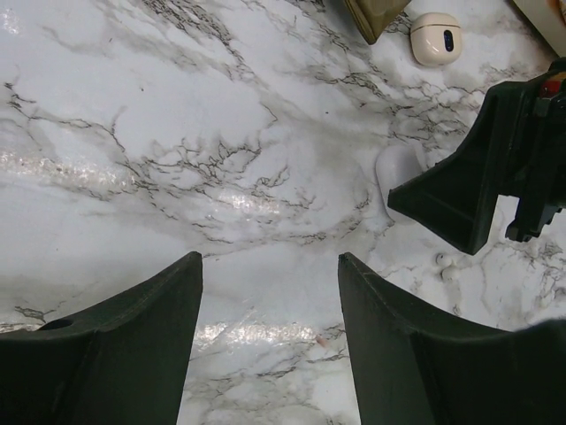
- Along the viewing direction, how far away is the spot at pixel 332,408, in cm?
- 27.0 centimeters
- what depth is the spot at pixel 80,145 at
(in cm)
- 19.8 centimeters
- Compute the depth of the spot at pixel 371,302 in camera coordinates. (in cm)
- 9.4 centimeters
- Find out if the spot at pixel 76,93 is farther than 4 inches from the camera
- yes
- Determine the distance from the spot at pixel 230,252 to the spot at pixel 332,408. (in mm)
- 150 millimeters
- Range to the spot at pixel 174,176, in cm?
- 22.2 centimeters
